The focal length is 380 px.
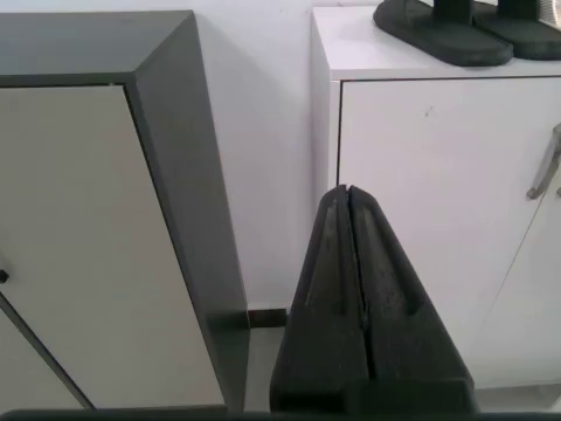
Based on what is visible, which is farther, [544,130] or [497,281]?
[497,281]

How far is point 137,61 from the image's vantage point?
352 millimetres

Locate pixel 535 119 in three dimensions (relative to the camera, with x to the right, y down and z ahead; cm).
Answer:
(23.7, -8.4, 33.2)

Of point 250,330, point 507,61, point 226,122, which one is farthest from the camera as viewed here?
point 250,330

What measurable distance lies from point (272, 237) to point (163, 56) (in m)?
0.454

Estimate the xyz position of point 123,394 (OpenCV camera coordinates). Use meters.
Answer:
(-0.278, 0.329, 0.701)

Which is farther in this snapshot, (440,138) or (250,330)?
(250,330)

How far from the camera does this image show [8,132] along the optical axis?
36.6 centimetres

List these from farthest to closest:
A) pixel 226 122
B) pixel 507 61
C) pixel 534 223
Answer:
1. pixel 226 122
2. pixel 534 223
3. pixel 507 61

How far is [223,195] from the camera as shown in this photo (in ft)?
2.243

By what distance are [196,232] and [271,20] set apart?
0.301 metres

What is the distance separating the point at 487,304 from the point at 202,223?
0.430m

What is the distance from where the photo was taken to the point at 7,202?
0.416 meters

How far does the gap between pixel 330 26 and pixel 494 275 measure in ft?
1.239

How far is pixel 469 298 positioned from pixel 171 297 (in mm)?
412

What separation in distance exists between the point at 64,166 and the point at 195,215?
171 mm

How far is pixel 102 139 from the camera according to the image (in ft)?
1.202

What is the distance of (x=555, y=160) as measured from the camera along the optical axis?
34.9 centimetres

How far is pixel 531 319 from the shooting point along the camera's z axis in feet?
1.821

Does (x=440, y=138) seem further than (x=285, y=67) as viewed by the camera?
No

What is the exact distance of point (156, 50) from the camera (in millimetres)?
382

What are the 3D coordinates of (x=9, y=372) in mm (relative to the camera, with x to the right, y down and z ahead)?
(-424, 255, 636)

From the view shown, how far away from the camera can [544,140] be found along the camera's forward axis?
13.67 inches
